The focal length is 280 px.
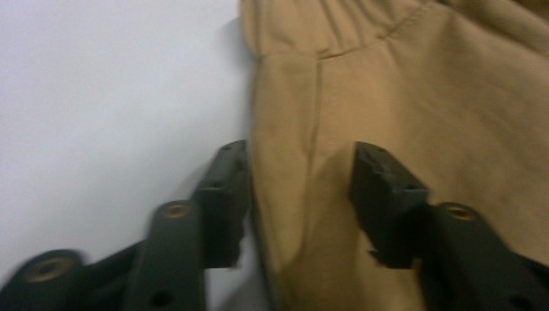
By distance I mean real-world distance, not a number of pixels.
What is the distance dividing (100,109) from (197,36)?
0.053m

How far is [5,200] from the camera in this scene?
0.101 meters

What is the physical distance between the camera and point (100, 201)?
10.2cm

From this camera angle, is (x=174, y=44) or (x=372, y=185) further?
(x=174, y=44)

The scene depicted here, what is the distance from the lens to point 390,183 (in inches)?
2.86

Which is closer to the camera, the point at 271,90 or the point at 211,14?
the point at 271,90

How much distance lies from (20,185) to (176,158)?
0.058 metres

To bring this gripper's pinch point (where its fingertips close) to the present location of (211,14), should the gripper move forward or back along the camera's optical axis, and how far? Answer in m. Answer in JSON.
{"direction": "forward", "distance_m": 0.021}

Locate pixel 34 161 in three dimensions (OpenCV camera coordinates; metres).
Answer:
(-0.092, 0.002, 0.107)

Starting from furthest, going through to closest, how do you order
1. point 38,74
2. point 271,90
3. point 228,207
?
point 38,74 > point 271,90 > point 228,207

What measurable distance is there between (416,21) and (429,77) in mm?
31

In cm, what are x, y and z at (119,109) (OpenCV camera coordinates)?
(-6.4, -1.9, 11.6)

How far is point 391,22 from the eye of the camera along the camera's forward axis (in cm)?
13.3

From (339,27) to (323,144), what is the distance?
0.194ft

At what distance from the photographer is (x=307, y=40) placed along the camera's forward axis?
116 millimetres

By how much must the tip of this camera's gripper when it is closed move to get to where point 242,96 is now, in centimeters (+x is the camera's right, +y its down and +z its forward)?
(-2.3, -3.2, 0.3)

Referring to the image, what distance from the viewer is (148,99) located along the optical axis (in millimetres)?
118

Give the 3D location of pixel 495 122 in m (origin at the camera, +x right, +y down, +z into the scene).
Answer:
(0.085, -0.013, 0.108)

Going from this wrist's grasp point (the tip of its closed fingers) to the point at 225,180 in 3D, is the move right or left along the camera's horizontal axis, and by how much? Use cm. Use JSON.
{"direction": "left", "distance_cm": 2.2}

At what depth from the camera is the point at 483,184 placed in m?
0.099

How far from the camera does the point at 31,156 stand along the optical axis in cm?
10.8

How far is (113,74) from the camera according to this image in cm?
12.1

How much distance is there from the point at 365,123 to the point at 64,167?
0.386 ft

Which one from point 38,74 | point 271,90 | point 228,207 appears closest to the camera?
point 228,207

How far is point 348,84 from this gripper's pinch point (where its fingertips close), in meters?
0.043

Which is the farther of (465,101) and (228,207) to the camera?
(465,101)
